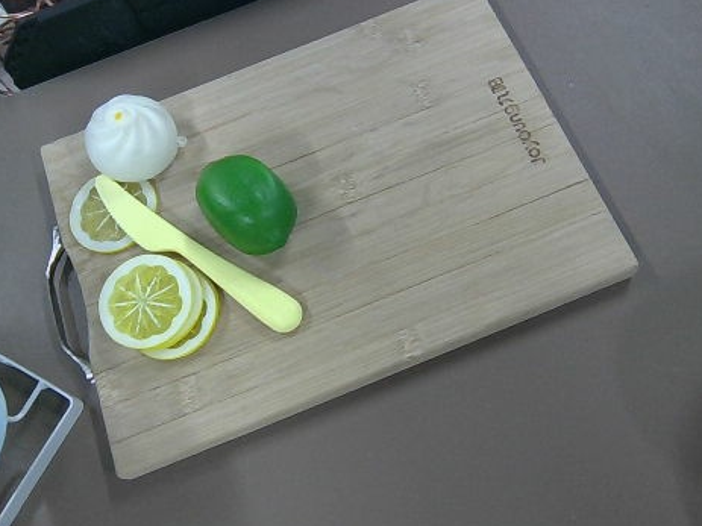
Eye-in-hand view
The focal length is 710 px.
### Is the separation between the spot at pixel column 307, row 264 and the camera under 1 metre?
Yep.

### How far does the spot at pixel column 596, row 185 sit from the spot at pixel column 307, row 264, in metres?
Around 0.19 metres.

### Looking at this photo, what's the depth of the spot at pixel column 164, row 65, in metres?
Around 0.53 metres.

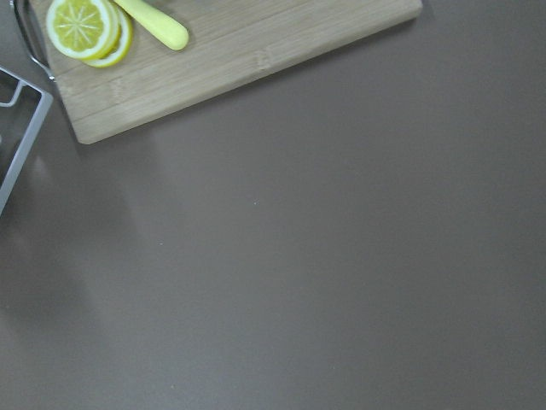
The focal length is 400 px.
### Is the separation between the spot at pixel column 101, row 145 and the camera under 0.68 metres?
Yep.

### How far does the spot at pixel column 97, row 84 sit from the spot at pixel column 101, row 145, in metres?
Around 0.06 metres.

### Looking at this photo, what's the depth of the spot at pixel column 97, row 84, in metres?
Around 0.36 metres.

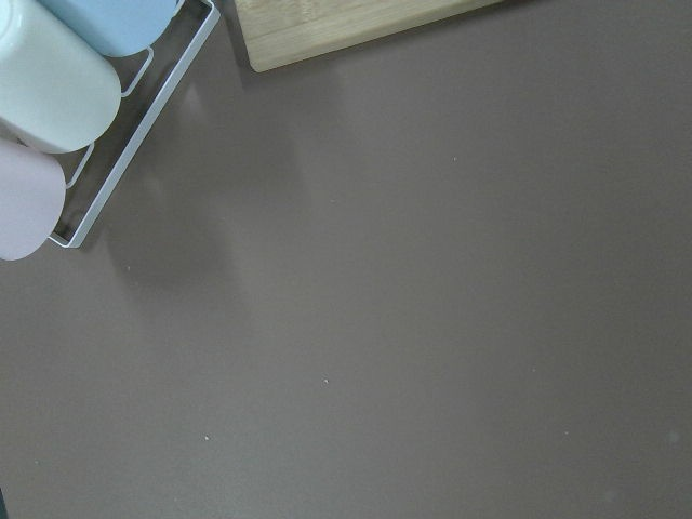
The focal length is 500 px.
### Is the separation between the spot at pixel column 23, row 56 and the camera under 0.2 metres?
Nope.

### How far does the spot at pixel column 662, row 341 sit from the spot at pixel column 497, row 168, in metres?
Around 0.18 metres.

### Looking at this photo, what's the depth of the spot at pixel column 567, row 26, in metres?
Around 0.38 metres.

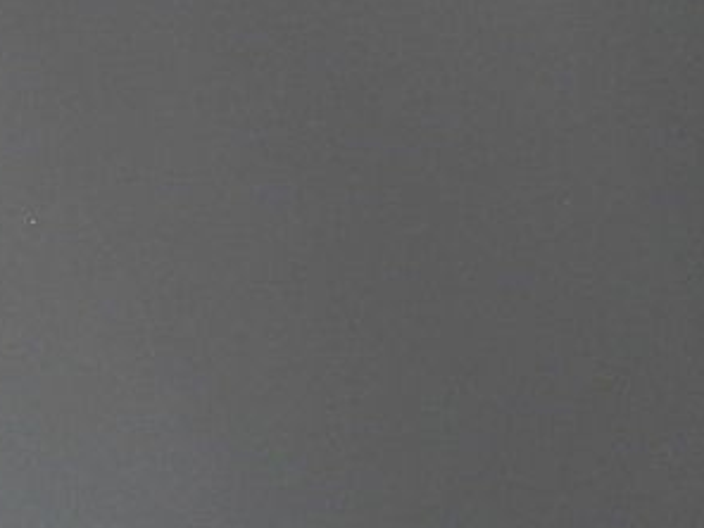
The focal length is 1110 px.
### Is the separation between the spot at pixel column 136, row 27 and the camera under 0.1 metres?
Nope.

### How far does the spot at pixel column 136, row 27 sit from the spot at pixel column 181, row 369, in metres?
Around 0.12 metres.

### Looking at this photo, what's the depth of the spot at pixel column 293, row 177, in metres?
Around 0.37 metres.

